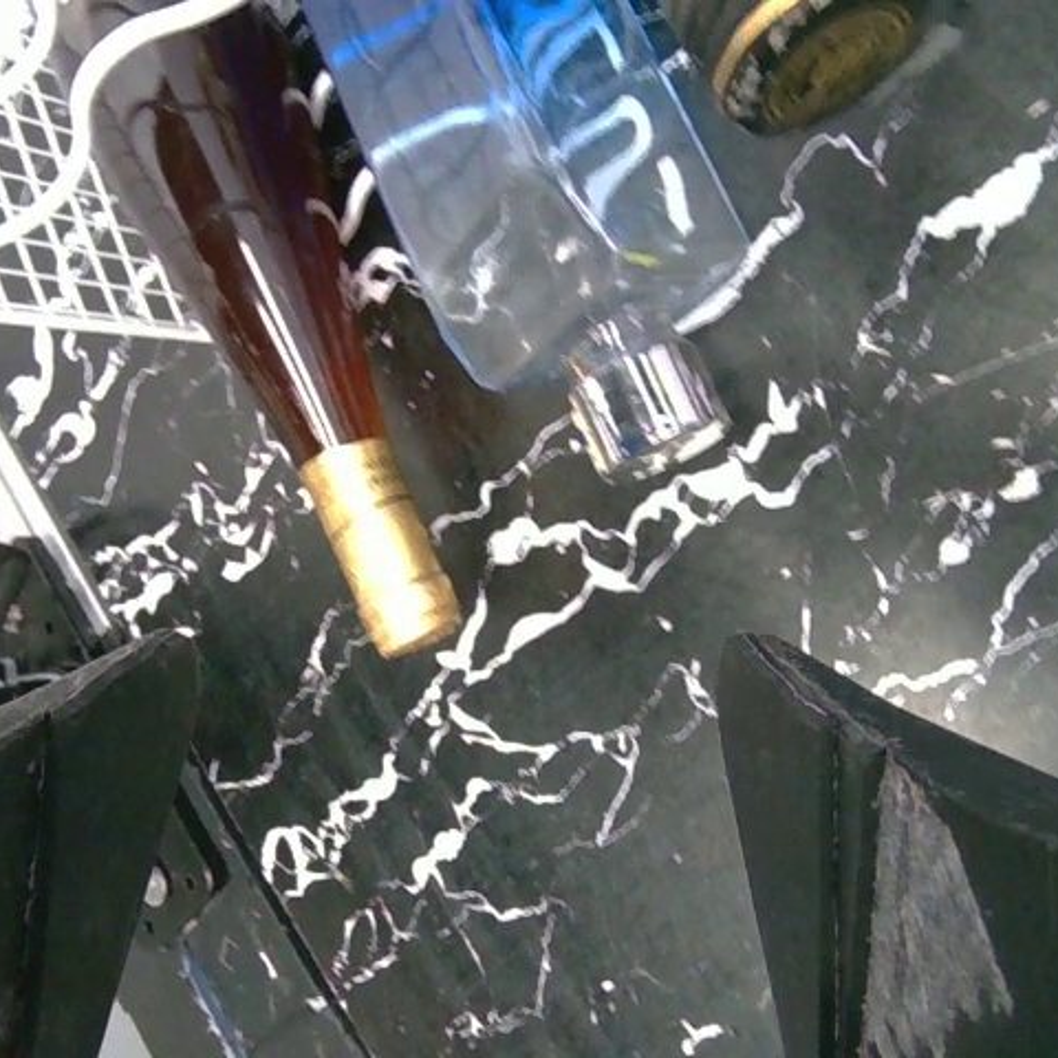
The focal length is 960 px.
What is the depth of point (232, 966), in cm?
40.7
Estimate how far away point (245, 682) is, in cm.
38.6
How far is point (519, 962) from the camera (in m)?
0.32
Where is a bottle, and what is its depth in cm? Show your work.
Pixel: (556, 199)
Endpoints: (414, 268), (693, 136)
Apparent size = √((693 - 414)² + (268 - 136)²) = 309 px
Real size ≈ 7.6 cm
Distance from the camera = focal length · real size / apparent size = 960 · 7.6 / 309 = 23.6 cm
